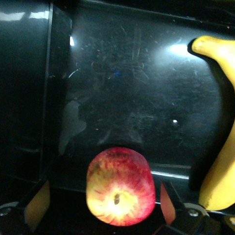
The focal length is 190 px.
Query: How much is the width of the apple located at (120, 186)? Use metres. Reply in plain English.
Result: I'd estimate 0.063 m.
